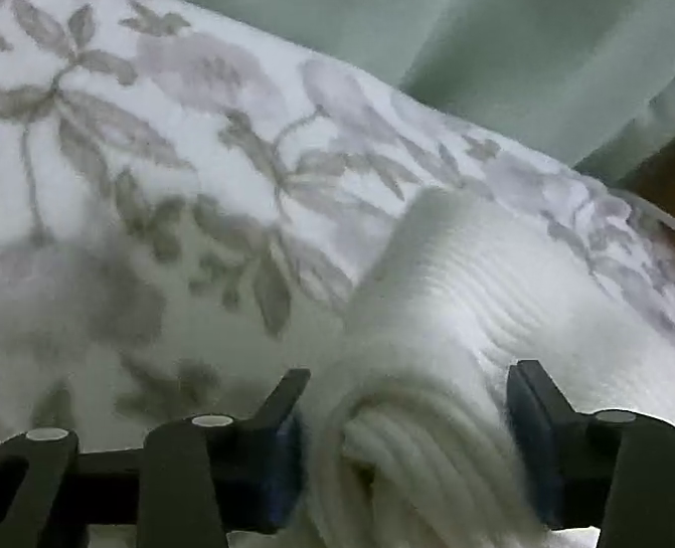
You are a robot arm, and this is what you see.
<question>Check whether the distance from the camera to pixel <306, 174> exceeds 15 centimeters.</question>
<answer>Yes</answer>
